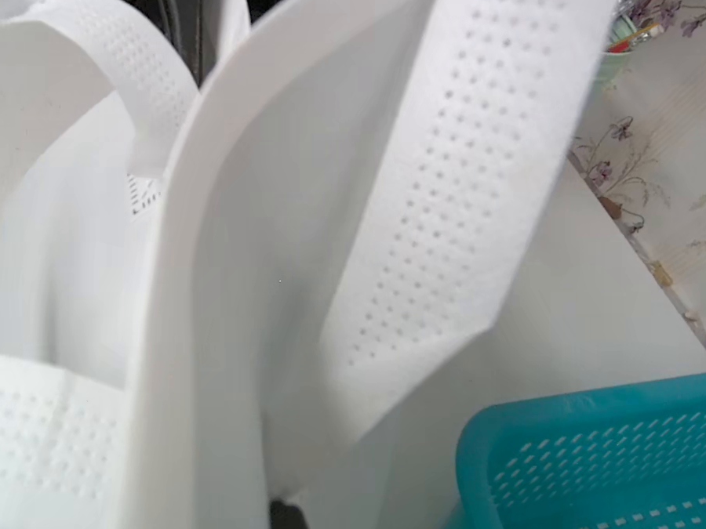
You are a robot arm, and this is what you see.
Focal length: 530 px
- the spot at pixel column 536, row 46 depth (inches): 3
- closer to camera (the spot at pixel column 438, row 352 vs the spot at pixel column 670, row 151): spot at pixel column 438, row 352
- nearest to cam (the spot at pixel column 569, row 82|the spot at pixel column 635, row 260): spot at pixel column 569, row 82
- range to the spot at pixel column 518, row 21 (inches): 3
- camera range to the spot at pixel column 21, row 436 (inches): 3
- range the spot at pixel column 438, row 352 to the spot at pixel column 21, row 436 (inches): 2
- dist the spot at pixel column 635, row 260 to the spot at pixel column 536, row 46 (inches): 21
